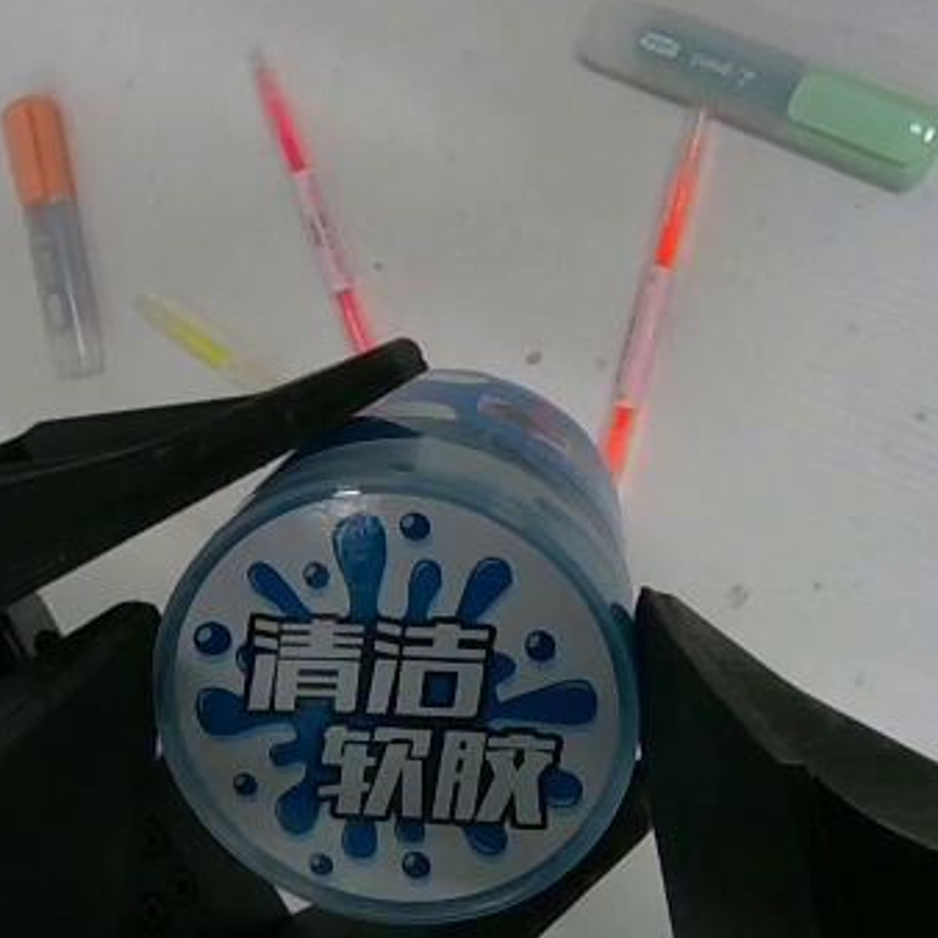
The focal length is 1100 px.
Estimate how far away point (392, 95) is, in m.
0.402
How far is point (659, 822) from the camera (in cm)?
13.2
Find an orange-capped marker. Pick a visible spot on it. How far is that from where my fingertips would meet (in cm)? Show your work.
Where the fingertips would meet: pixel (399, 621), depth ≈ 14.9 cm
Orange-capped marker: pixel (29, 123), depth ≈ 45.4 cm
Ahead = object depth - fingertip depth = 45.4 - 14.9 = 30.5 cm
Right of the fingertips ≈ -16.5 cm
Down from the fingertips ≈ -16.7 cm
Total distance = √(ahead² + right² + down²) = √(30.5² + (-16.5)² + (-16.7)²) = 38.5 cm
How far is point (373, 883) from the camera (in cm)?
14.9
